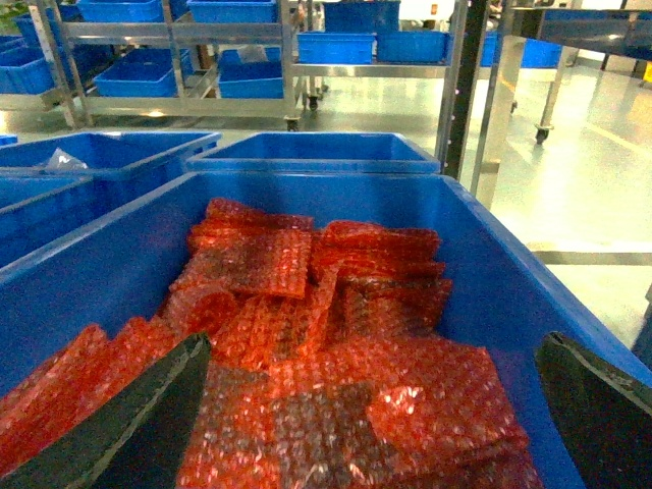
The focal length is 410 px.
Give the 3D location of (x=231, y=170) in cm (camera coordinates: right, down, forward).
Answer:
(-13.6, -11.2, 55.3)

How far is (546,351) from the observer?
9.8 cm

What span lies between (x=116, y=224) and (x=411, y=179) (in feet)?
1.167

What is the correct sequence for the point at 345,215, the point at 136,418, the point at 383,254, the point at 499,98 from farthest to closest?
1. the point at 499,98
2. the point at 345,215
3. the point at 383,254
4. the point at 136,418

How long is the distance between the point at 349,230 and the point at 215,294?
0.176m

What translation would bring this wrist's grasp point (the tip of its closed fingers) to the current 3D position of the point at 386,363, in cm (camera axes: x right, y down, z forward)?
(2.8, 5.1, 17.4)

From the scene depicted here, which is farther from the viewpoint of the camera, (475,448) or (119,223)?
(119,223)

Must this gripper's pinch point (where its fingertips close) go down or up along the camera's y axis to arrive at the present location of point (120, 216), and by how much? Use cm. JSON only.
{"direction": "up", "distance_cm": 5.6}

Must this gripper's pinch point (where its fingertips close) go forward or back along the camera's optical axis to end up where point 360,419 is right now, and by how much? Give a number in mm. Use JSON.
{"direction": "forward", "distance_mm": 141}

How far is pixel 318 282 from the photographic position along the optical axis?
444mm

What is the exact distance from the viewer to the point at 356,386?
0.866 feet

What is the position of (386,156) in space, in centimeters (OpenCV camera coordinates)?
(13.1, -23.5, 98.5)

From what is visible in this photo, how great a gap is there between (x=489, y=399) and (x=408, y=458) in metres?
0.073

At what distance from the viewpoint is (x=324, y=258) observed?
1.501ft

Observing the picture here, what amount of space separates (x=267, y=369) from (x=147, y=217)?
0.695 ft

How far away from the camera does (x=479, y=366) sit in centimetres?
29.0

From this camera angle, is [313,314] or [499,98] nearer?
[313,314]

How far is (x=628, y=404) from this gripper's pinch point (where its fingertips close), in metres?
0.053

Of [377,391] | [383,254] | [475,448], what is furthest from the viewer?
[383,254]

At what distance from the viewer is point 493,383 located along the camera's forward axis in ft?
0.908

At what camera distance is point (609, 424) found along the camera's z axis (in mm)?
79

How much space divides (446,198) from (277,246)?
210 millimetres

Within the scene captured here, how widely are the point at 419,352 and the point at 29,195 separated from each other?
1.849 ft

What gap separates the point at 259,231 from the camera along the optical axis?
503 mm

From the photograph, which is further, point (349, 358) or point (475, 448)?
point (349, 358)

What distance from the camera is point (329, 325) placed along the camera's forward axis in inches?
14.86

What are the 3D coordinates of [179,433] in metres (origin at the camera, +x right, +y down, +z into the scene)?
(-0.031, 0.037, 0.084)
